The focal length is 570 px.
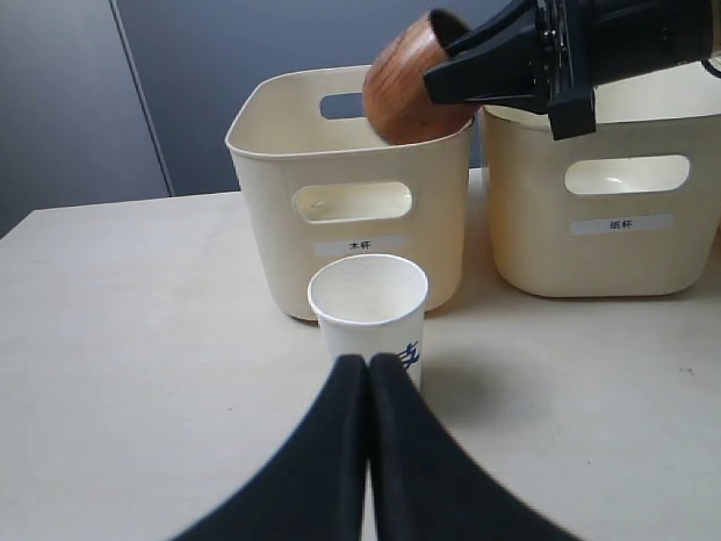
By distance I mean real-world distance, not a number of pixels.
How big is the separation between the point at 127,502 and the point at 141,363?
0.132 meters

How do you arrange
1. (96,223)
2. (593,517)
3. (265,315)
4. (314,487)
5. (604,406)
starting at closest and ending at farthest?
(314,487) → (593,517) → (604,406) → (265,315) → (96,223)

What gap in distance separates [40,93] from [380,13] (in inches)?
23.66

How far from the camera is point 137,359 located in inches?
18.30

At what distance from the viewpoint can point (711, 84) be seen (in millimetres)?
468

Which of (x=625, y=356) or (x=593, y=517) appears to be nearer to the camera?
(x=593, y=517)

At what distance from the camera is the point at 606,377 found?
39.5cm

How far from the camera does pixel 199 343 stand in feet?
1.557

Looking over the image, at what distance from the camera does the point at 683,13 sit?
0.891 feet

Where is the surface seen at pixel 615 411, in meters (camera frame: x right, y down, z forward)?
(0.162, 0.089, 0.370)

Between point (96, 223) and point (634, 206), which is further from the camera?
point (96, 223)

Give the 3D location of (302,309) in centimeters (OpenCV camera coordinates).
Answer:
(-4.8, 3.2, 46.9)

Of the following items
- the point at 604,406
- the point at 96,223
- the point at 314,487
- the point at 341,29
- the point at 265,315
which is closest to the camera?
the point at 314,487

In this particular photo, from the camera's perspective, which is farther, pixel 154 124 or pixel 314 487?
pixel 154 124

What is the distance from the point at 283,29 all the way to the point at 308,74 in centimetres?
46.7

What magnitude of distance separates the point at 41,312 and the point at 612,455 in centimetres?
48.9

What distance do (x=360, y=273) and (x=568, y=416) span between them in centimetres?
16.1

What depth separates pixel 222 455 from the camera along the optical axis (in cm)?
37.2

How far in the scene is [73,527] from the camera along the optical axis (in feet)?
1.115

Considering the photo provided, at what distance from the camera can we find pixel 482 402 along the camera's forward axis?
387mm

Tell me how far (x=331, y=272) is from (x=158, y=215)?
38.9 cm

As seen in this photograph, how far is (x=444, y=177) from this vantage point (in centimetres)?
40.5

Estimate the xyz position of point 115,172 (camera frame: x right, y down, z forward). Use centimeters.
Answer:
(-45.9, -18.4, 107.0)
